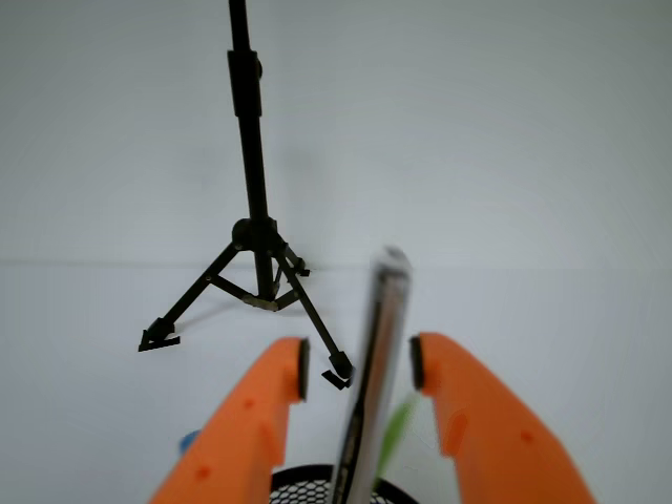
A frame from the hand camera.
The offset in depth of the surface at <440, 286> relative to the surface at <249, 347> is 3 in.
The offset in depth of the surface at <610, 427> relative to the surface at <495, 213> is -5 in.
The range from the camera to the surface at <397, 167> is 14 in.
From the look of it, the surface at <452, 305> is 14 in from the camera.
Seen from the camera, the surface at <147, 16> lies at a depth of 12 in.
